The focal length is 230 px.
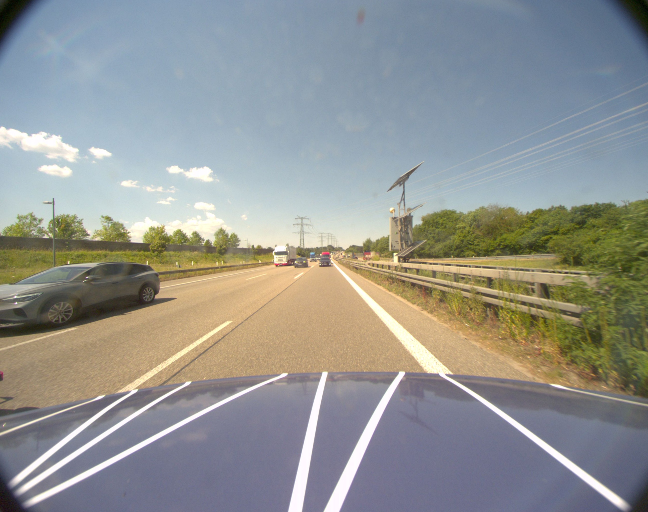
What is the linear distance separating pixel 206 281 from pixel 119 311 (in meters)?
9.95

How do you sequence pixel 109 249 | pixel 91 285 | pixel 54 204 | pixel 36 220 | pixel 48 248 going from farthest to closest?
pixel 36 220 > pixel 109 249 > pixel 48 248 > pixel 54 204 > pixel 91 285

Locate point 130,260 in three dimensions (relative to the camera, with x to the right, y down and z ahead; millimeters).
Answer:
(-33770, 278, 39408)

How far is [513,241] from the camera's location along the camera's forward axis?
50.1 m

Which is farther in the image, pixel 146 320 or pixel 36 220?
pixel 36 220

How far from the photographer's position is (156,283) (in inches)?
353

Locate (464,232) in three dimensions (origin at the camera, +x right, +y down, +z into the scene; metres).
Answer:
(40.34, -7.55, 65.83)

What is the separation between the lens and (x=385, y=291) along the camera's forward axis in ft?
34.0

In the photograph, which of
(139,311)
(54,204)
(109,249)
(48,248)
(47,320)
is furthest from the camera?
(109,249)

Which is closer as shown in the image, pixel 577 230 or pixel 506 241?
pixel 577 230

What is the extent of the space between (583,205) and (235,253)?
280 feet

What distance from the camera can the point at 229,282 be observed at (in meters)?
16.3

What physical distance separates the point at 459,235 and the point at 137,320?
8085cm

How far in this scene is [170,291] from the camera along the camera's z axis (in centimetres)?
1302

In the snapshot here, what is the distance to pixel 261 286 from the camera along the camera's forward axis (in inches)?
535

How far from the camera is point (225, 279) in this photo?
18871 millimetres

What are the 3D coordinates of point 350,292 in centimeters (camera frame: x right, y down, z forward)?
(115, 155, 1049)

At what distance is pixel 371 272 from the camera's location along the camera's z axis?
15.1m

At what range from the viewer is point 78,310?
6.17m

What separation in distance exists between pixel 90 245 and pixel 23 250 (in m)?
8.16

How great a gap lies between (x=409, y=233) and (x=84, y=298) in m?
14.2

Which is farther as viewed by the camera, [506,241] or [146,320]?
[506,241]

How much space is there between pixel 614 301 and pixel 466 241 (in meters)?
73.2
